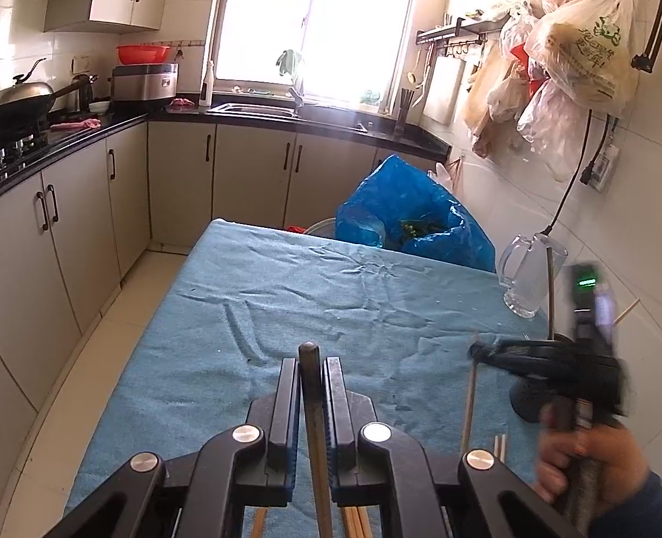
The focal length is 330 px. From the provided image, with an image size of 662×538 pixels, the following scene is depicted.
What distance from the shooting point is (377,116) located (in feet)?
6.020

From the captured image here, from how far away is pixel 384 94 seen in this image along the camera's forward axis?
1849 millimetres

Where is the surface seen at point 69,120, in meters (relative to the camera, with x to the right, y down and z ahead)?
(-1.143, -0.682, 1.023)

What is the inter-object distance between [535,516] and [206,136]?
5.254 ft

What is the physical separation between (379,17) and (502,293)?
183.7 centimetres

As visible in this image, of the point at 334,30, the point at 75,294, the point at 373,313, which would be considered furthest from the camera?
the point at 334,30

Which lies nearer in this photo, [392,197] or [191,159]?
[392,197]

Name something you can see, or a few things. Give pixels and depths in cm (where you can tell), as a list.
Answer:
- dark-tipped chopstick (316, 440): 11.3 cm
- blue tablecloth (293, 299): 47.5 cm
- clear glass mug (528, 277)
- blue plastic bag (415, 223): 94.4 cm

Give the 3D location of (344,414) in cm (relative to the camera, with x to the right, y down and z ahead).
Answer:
(0.4, 4.1, 8.8)

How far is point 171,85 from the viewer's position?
128.5 cm

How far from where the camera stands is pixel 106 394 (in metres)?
0.928

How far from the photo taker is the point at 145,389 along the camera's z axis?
0.956ft

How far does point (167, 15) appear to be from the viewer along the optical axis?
4.567 ft

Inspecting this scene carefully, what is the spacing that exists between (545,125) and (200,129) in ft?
4.448

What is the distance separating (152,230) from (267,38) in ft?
4.422

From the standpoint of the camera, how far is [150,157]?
1395 millimetres

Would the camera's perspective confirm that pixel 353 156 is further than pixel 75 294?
Yes

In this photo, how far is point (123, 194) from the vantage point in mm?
1236
